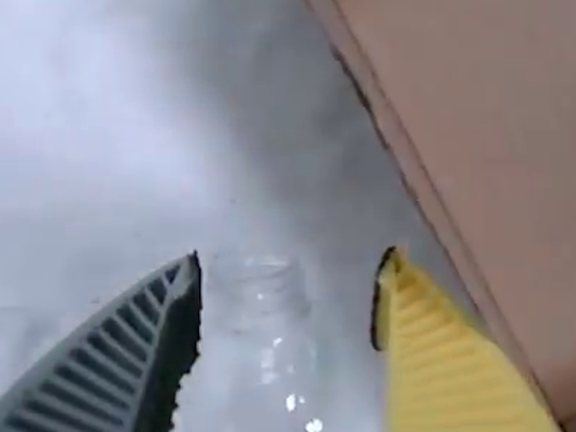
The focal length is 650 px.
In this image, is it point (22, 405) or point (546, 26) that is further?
point (546, 26)

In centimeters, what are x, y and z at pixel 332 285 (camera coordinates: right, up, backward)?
(1.0, -1.6, -15.3)

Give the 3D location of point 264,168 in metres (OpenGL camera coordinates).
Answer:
(-0.005, 0.010, -0.142)

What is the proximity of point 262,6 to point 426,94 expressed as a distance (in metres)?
0.04

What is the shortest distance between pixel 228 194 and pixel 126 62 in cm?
3.6

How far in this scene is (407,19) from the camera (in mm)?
130

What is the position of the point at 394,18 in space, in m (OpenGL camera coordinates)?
(0.021, 0.040, -0.129)

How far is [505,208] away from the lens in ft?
0.48

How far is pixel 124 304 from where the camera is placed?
111 mm

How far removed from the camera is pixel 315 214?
14.6 cm

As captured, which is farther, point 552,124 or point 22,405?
point 552,124

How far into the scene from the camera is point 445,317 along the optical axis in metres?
0.11

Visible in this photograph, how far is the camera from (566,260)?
151 mm

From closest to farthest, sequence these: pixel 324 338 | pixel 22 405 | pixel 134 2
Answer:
pixel 22 405 → pixel 134 2 → pixel 324 338

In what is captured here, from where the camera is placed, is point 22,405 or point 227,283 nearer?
point 22,405

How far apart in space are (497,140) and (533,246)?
26 millimetres

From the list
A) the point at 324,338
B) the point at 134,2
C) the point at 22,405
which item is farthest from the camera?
the point at 324,338

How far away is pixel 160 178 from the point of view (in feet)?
0.47

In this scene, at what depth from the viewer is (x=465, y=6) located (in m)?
0.13

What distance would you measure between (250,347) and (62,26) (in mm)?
85

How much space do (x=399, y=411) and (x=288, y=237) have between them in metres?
0.06

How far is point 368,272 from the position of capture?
15.2 cm

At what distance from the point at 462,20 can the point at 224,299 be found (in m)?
0.08
